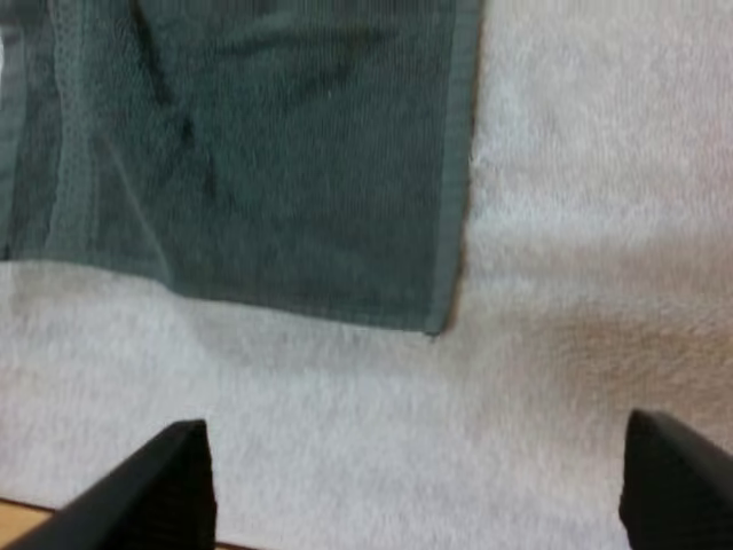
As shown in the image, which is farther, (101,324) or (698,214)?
(101,324)

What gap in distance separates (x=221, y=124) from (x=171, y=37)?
0.057m

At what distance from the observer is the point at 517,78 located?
33.7 cm

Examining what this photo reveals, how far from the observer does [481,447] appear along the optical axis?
339 mm

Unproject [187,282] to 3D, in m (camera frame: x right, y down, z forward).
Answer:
(-0.102, -0.002, 0.379)

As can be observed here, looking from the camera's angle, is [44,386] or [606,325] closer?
[606,325]

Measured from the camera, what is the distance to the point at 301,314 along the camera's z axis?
0.363 meters

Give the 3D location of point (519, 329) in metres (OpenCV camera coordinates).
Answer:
(0.069, 0.021, 0.335)

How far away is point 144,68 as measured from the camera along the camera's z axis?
0.387 m

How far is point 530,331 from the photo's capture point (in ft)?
1.095

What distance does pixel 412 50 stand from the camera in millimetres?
349

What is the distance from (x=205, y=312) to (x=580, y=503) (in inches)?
8.36

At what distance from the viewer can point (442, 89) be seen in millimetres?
345

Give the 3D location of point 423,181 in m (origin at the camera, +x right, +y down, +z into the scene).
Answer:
(0.024, -0.052, 0.345)

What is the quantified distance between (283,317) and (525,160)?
0.146m

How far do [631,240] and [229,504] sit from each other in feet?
0.797

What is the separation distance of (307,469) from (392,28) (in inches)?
8.99

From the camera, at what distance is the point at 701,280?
12.40 inches

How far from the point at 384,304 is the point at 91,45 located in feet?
0.739

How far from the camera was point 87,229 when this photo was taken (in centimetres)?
39.6

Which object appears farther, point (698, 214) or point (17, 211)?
point (17, 211)
